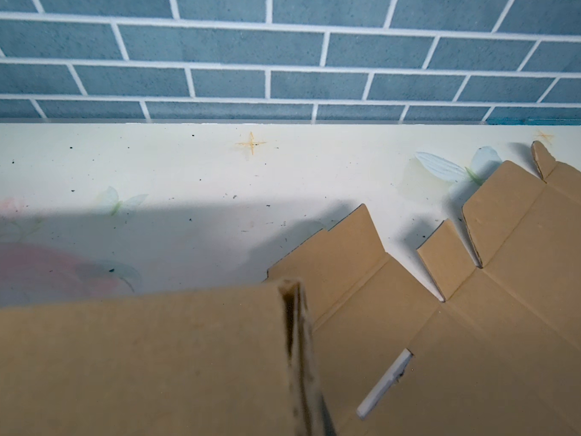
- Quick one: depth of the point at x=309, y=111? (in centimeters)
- 38.7 cm
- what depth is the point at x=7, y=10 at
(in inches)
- 10.7 in
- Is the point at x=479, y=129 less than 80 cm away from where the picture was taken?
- Yep
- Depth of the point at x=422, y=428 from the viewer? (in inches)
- 7.3 in
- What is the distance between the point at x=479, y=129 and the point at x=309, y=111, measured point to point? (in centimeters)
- 22.1 cm
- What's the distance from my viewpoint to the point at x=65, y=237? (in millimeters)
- 246 mm
